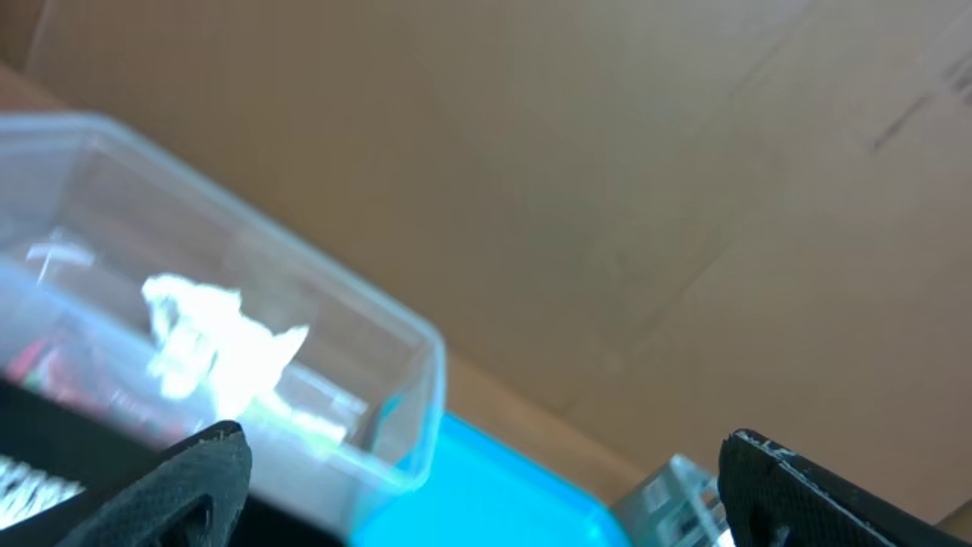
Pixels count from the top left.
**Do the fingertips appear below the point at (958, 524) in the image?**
No.

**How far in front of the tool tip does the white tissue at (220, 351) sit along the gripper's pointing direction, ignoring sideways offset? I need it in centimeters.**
20.3 centimeters.

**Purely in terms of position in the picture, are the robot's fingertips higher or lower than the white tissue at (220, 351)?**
Lower.

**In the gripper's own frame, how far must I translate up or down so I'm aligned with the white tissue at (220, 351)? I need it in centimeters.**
Down by 12.0 centimeters.

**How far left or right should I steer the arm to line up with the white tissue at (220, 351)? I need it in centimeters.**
Left by 18.1 centimeters.

